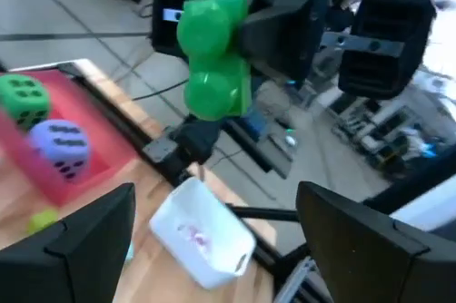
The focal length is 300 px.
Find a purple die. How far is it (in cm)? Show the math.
Pixel: (62, 146)
Edges: (40, 122), (86, 167)
Span in pixels = √((86 - 40)² + (167 - 122)²) = 64 px
Real span ≈ 10.4 cm
Depth = focal length · real span / span in pixels = 300 · 10.4 / 64 = 48.8 cm
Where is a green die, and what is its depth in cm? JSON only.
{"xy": [20, 94], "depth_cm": 48.8}
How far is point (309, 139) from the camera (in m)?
5.133
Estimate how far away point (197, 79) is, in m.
0.157
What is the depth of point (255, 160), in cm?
110.5
